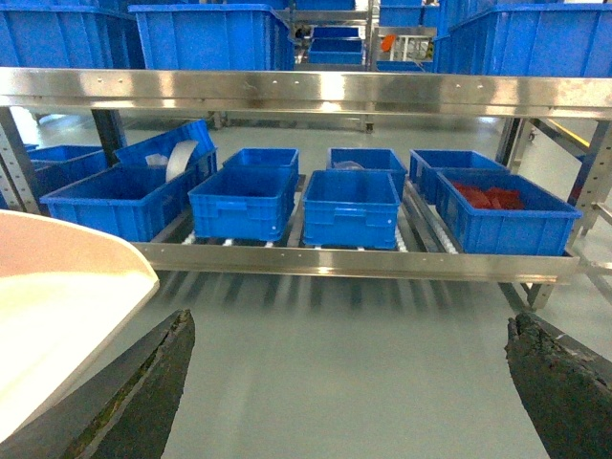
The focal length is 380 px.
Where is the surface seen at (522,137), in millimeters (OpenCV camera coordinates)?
(995, -479, 1802)

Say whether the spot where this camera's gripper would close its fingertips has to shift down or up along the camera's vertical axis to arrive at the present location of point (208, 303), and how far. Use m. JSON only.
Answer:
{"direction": "down", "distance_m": 0.249}

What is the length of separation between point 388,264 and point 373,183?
48.3 centimetres

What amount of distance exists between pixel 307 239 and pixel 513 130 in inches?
47.99

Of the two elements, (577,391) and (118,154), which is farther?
(118,154)

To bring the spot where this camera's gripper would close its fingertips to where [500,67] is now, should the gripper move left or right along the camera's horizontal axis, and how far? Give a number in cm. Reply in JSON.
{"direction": "right", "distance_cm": 46.0}

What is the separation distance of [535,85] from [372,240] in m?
0.633

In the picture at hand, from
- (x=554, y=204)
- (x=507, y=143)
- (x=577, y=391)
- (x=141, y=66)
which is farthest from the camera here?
(x=507, y=143)

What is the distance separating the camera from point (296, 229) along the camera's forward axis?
1.439m

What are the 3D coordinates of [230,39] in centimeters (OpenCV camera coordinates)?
(-20.1, -48.8, 93.3)

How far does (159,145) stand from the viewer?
1.665 meters

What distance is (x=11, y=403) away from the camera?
19.4cm

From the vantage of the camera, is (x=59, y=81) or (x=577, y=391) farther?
(x=59, y=81)

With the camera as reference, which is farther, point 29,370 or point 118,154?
point 118,154

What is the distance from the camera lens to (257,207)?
4.232ft

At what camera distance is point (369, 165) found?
2.036 meters

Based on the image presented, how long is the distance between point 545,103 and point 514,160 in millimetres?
967

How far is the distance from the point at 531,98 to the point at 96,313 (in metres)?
1.089

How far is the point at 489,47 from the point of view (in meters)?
0.939

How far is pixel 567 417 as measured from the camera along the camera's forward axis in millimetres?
77

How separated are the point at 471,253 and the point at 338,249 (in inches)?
17.62

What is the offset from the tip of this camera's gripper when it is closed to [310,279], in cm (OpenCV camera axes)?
(-2.1, 16.3, 159.3)

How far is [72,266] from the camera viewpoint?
0.273m

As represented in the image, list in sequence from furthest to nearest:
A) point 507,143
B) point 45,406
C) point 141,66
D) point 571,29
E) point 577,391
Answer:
1. point 507,143
2. point 141,66
3. point 571,29
4. point 45,406
5. point 577,391

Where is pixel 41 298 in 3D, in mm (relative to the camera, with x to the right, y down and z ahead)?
(-187, 42, 261)

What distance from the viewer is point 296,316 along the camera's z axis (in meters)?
1.503

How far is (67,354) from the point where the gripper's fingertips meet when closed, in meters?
0.200
